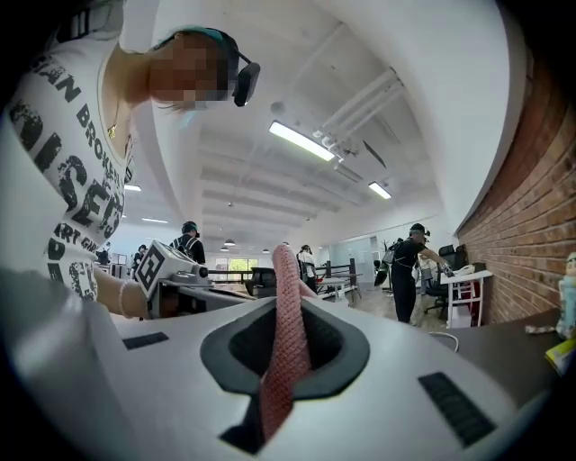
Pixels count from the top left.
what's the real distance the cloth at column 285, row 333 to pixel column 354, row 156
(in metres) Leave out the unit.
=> 2.69
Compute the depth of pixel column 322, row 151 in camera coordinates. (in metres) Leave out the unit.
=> 2.03
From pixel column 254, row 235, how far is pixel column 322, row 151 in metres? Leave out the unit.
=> 4.48
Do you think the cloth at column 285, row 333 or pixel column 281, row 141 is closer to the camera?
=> cloth at column 285, row 333
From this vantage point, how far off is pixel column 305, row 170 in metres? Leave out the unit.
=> 3.32
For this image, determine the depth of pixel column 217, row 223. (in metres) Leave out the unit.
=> 5.30
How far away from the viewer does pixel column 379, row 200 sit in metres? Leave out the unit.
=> 4.60
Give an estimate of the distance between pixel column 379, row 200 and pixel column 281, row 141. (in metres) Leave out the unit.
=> 4.28
